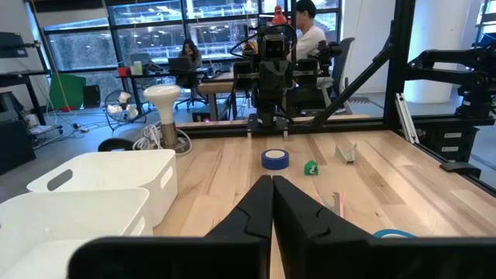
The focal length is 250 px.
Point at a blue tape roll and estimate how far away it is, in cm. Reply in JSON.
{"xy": [274, 156], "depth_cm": 55.7}
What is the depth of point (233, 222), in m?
0.065
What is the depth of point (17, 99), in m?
3.490
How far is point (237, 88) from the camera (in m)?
0.577
